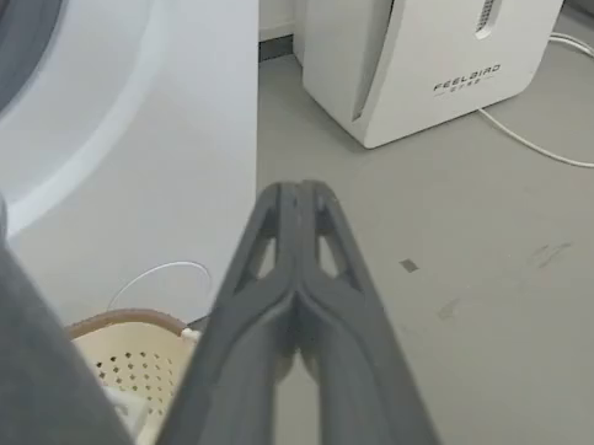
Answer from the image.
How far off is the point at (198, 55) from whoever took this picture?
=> 451 millimeters.
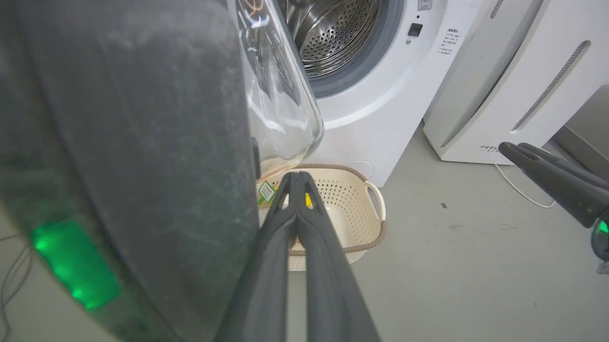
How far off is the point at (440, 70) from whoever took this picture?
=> 474 millimeters.
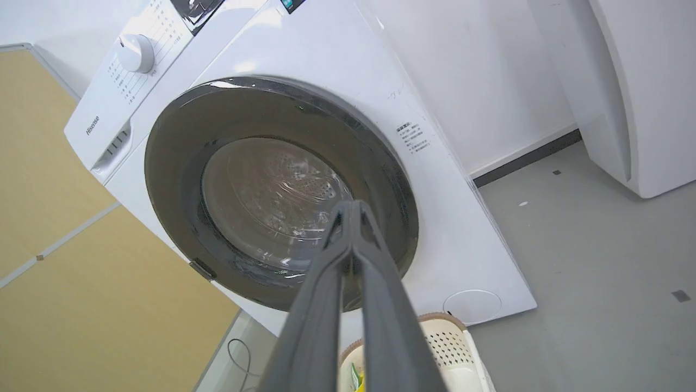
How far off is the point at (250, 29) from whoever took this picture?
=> 350 millimeters.
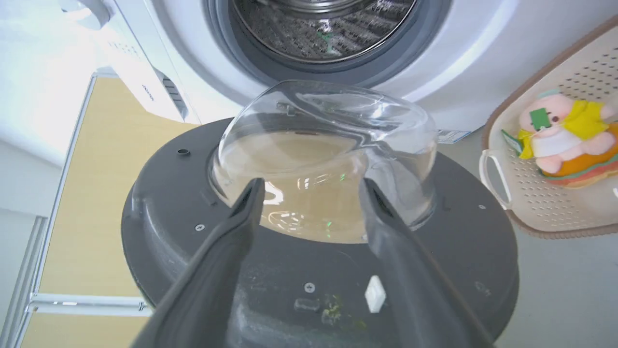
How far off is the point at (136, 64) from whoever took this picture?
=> 400 millimeters.
